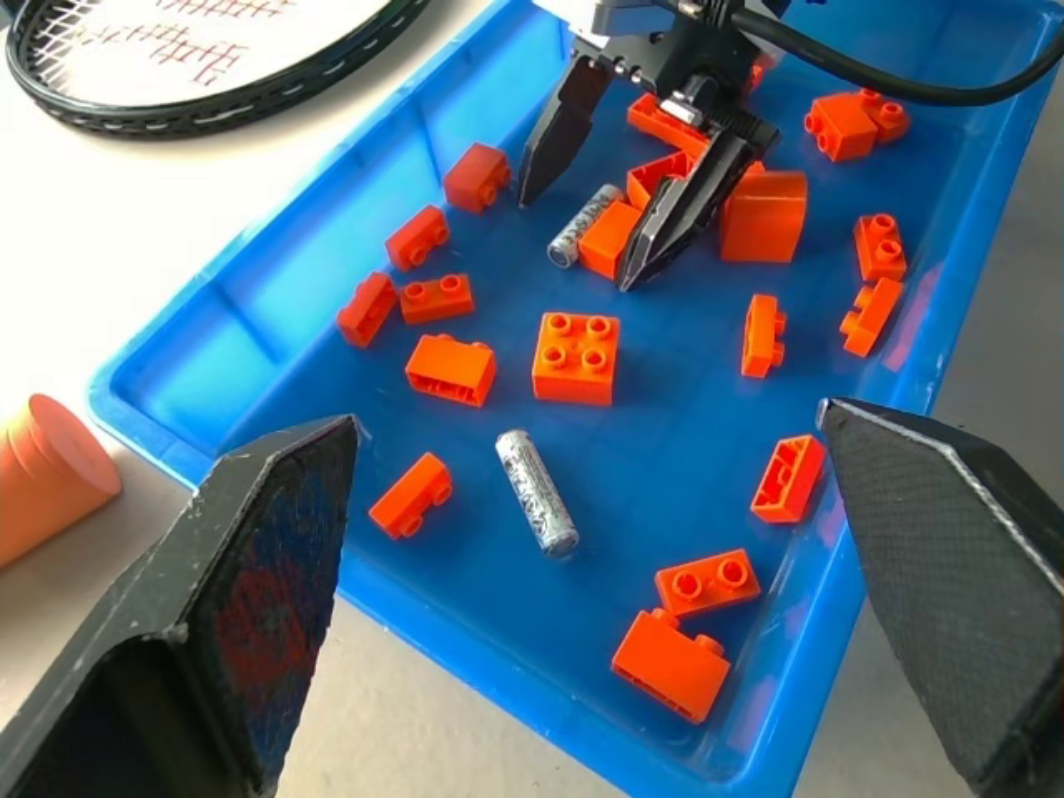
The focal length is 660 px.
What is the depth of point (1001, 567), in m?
0.062
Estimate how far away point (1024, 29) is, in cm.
26.9
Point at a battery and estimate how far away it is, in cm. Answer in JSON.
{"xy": [584, 226], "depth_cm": 28.4}
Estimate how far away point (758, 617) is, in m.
0.204
